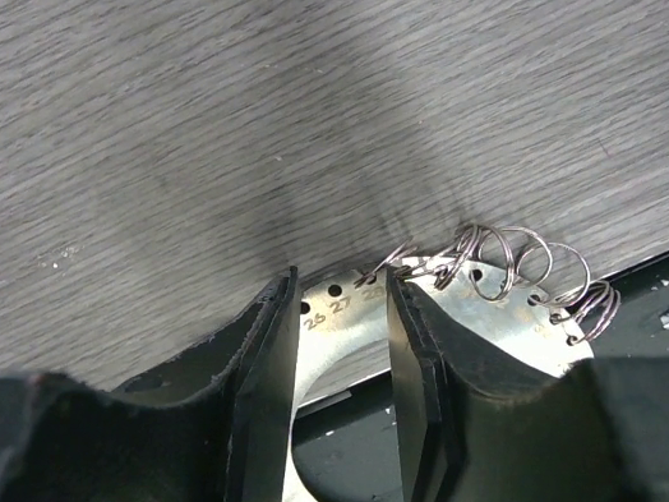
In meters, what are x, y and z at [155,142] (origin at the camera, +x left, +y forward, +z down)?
(0.049, 0.137, -0.030)

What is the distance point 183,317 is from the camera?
0.522ft

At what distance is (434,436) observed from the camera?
8.2 cm

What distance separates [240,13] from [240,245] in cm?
6.4

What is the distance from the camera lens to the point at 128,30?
126 mm

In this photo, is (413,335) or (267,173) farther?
(267,173)

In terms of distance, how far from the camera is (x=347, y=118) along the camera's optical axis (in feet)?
0.454

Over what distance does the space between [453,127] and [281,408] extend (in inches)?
3.50

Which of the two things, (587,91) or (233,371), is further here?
(587,91)

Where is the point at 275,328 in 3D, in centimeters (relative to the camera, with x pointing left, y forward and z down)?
(1.2, 10.4, 1.6)

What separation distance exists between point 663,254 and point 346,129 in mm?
119

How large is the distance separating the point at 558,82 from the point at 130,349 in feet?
0.502

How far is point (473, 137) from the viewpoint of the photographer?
0.469ft

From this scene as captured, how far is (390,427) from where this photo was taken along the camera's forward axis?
0.599 feet

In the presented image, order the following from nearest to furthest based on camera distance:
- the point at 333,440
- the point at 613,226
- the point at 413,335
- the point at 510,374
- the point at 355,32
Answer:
the point at 510,374 < the point at 413,335 < the point at 355,32 < the point at 613,226 < the point at 333,440

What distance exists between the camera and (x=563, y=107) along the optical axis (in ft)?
0.464

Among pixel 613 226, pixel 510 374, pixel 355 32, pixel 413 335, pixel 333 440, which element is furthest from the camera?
pixel 333 440

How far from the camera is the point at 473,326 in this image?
0.541 feet

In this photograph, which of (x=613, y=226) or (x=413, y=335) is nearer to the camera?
(x=413, y=335)

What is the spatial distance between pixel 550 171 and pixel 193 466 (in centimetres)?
13.2

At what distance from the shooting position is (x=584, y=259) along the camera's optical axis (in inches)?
6.38

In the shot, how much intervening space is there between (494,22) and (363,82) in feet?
0.128

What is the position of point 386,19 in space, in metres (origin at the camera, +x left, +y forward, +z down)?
(-0.014, 0.129, -0.061)
